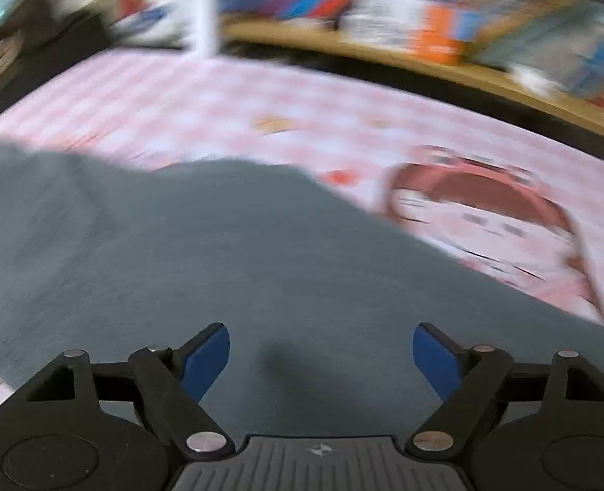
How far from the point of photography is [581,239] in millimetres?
289

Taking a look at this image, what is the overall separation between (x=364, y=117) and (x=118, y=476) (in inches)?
15.80

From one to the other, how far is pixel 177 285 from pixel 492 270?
0.702 feet

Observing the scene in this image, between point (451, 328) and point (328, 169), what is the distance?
0.177 m

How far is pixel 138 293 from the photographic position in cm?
20.5

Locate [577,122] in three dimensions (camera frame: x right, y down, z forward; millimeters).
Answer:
(373, -167, 408)

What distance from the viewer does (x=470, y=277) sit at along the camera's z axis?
223 mm

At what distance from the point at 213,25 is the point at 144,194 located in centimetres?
35.5

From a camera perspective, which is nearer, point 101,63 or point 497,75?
point 497,75

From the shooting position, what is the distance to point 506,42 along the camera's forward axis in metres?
0.429

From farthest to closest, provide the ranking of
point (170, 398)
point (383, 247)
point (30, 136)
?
point (30, 136), point (383, 247), point (170, 398)

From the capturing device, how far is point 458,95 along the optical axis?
48.3 centimetres

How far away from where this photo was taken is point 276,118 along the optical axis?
0.381 meters

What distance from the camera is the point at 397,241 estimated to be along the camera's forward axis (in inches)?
9.05

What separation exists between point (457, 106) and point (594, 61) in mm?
238

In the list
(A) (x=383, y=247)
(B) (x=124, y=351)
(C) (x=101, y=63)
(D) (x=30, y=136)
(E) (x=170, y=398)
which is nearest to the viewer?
(E) (x=170, y=398)

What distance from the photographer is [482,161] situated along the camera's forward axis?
1.173 feet

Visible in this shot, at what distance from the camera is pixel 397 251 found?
0.226 m

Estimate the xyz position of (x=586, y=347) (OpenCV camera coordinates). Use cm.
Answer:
(17.3, 6.3, 18.4)

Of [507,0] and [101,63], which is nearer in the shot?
[507,0]

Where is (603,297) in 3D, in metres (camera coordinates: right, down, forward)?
(0.245, 0.044, 0.243)

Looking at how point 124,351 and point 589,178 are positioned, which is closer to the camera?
point 124,351

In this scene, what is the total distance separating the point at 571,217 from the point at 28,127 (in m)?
0.608
